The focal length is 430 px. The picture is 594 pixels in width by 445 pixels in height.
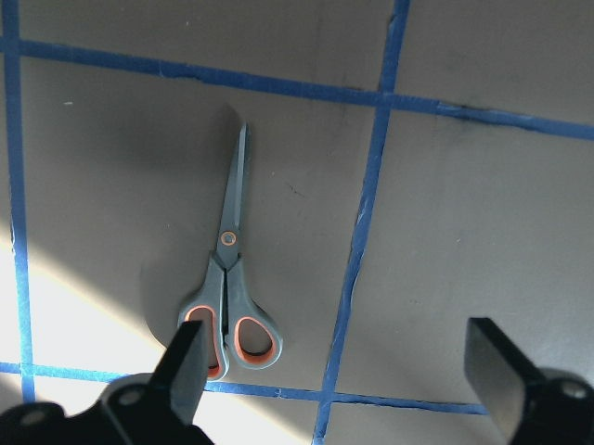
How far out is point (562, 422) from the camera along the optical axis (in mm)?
87

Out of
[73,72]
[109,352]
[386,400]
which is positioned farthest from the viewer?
[386,400]

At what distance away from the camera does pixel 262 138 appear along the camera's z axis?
0.29 metres

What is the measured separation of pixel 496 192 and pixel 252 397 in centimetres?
24.8

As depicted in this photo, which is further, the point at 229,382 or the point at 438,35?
the point at 229,382

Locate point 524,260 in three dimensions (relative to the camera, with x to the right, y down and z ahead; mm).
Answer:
(167, 30, 329)

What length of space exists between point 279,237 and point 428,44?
0.16m

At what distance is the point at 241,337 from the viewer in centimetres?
33.6

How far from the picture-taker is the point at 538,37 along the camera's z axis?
28.1 cm

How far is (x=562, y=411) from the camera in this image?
0.09 m

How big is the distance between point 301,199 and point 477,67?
0.480 ft

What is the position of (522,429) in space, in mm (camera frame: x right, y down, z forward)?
(40, 38, 79)

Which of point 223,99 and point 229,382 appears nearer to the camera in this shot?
point 223,99

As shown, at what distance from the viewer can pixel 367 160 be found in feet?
0.98

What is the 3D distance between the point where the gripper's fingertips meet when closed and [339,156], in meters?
0.16

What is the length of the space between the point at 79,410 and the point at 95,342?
68 millimetres

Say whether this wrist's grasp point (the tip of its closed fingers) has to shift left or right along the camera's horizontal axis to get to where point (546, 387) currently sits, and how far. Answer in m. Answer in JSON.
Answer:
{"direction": "right", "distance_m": 0.046}

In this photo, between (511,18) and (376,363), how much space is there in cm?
26.8

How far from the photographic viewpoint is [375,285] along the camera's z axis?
0.33 m

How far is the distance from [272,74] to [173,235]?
0.13 m

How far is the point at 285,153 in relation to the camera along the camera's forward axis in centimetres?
29.6

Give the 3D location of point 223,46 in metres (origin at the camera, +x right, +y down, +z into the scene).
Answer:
(-0.051, -0.110, 0.274)

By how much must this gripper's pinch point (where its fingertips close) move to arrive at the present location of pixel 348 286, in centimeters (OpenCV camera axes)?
(2.2, 1.0, 16.9)

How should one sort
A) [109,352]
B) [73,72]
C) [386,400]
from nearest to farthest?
[73,72] → [109,352] → [386,400]

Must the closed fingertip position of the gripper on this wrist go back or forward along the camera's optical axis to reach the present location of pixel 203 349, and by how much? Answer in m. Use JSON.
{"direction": "back", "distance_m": 0.018}

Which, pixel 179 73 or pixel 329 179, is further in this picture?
pixel 329 179

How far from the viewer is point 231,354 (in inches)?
13.05
